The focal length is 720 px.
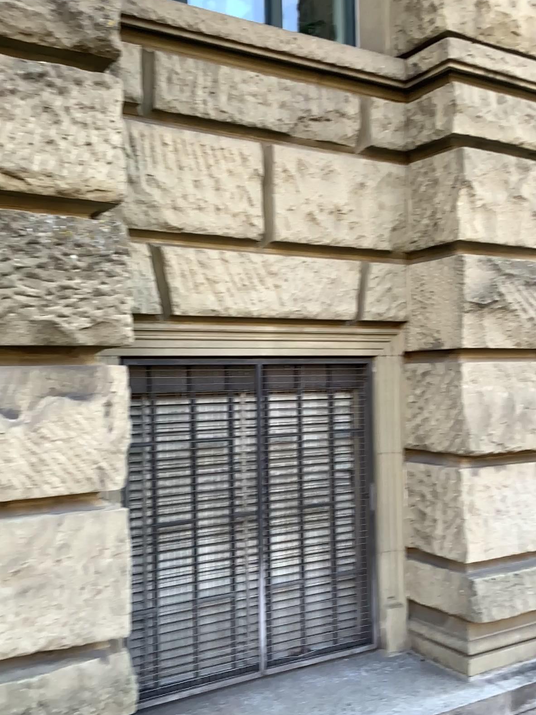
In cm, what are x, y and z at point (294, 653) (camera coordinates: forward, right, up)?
(364, 13, -150)

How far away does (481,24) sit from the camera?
372cm

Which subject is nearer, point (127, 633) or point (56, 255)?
point (56, 255)

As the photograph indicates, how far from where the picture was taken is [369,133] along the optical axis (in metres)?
3.66

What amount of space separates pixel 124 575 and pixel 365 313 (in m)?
1.79

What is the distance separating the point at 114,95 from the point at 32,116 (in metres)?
0.33

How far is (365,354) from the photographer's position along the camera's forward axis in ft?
12.2

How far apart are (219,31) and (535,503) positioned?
2.71 m

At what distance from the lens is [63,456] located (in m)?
2.41

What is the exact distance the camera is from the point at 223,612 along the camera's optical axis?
347 centimetres

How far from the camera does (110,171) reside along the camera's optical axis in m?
2.53

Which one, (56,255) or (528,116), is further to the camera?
(528,116)

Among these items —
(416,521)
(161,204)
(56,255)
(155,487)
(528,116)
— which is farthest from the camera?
(528,116)

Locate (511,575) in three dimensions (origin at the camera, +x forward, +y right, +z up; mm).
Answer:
(3559, 1196, -1070)

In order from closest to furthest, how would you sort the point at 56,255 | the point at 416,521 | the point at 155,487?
the point at 56,255 < the point at 155,487 < the point at 416,521

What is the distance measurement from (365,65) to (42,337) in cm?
222

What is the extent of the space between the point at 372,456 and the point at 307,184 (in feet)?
4.70

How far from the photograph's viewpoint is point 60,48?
96.7 inches

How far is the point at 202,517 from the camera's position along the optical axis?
3425 mm

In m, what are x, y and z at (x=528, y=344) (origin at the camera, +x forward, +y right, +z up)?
(3.63, 1.29, 0.06)

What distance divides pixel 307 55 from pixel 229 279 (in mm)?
1163

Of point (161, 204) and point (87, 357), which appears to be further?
point (161, 204)

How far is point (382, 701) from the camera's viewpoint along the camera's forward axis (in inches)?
125
